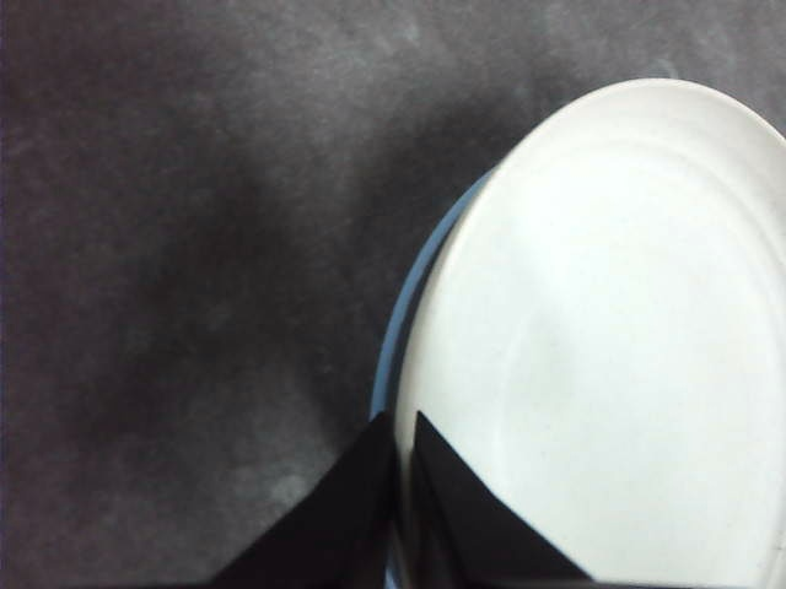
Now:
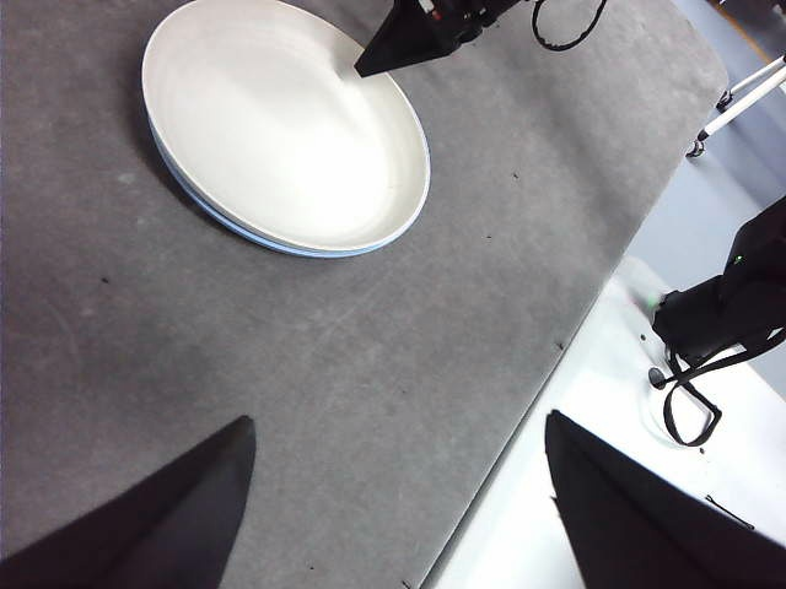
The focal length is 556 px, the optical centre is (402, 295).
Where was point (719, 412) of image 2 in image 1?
out of view
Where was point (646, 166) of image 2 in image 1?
out of view
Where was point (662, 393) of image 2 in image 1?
out of view
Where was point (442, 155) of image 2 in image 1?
out of view
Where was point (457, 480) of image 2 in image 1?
out of view
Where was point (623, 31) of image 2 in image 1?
out of view
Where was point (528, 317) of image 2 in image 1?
out of view
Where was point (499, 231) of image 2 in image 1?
out of view
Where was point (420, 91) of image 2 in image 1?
out of view
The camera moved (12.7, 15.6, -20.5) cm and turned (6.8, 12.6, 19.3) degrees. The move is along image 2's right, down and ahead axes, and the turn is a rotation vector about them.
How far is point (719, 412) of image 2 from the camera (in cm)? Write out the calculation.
In image 1: out of view, so can't triangulate
Depth by eye ≈ 50.8 cm
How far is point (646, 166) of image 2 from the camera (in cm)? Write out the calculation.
In image 1: out of view, so can't triangulate
Depth by eye ≈ 61.3 cm
